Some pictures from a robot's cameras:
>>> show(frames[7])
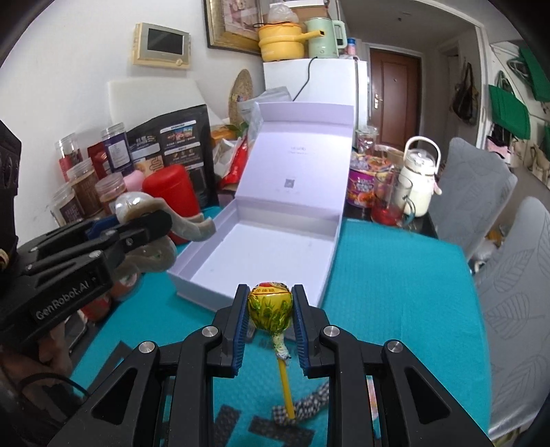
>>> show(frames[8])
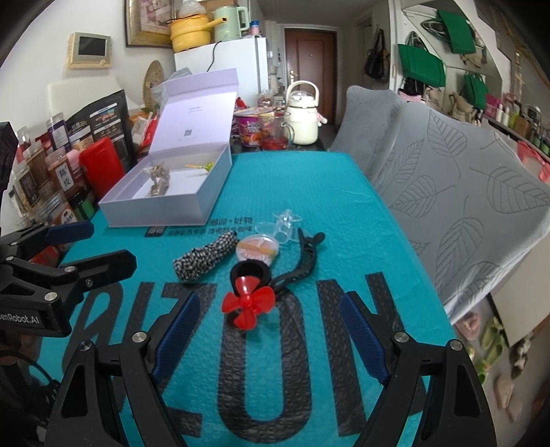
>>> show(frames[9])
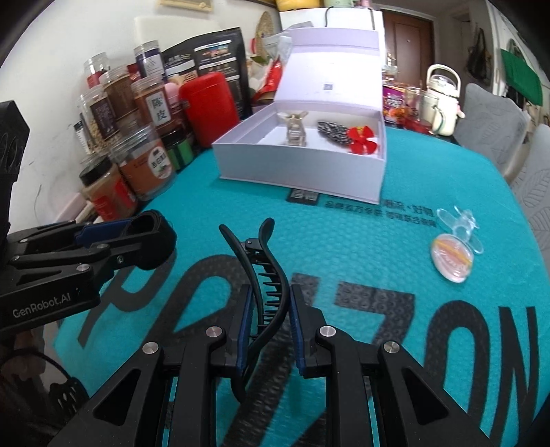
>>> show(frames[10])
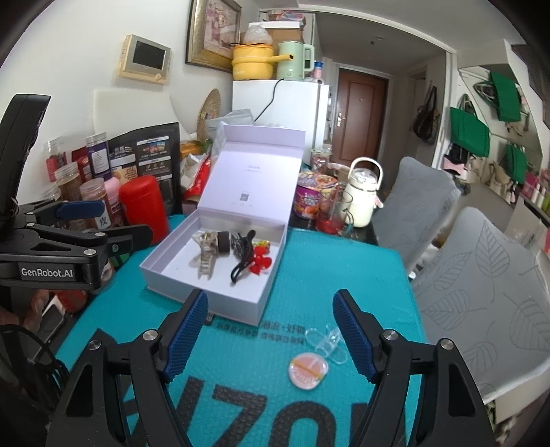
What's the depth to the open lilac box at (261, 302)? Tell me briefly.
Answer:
The camera is 30.7 centimeters from the open lilac box at (261, 302).
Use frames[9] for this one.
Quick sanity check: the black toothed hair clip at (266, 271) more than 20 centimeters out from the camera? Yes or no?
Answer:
no
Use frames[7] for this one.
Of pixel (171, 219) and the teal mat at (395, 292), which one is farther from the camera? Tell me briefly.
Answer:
The teal mat at (395, 292) is the more distant one.
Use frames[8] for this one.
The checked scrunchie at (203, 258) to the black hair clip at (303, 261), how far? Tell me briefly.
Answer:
Roughly 11.4 centimeters.
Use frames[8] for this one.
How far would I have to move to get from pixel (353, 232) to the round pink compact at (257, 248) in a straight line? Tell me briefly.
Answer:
Somewhere around 13.8 centimeters.
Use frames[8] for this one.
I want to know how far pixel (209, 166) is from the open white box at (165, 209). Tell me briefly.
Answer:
17.0 centimeters or so.
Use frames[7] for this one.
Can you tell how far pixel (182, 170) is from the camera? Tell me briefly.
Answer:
Roughly 37.7 centimeters.
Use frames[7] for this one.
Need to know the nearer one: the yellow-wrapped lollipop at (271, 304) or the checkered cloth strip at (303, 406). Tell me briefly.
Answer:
The yellow-wrapped lollipop, I think.
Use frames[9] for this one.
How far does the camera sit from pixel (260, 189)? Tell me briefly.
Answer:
Approximately 26.9 centimeters.
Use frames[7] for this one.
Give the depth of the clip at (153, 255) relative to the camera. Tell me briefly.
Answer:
It's about 14.0 centimeters away.
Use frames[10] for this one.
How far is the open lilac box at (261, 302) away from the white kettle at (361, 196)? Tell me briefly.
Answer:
Best guess: 39.3 centimeters.
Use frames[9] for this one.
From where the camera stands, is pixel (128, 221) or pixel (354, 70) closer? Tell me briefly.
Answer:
Pixel (128, 221) is in front.
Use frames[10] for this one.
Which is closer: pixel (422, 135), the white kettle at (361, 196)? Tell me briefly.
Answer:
The white kettle at (361, 196), it seems.
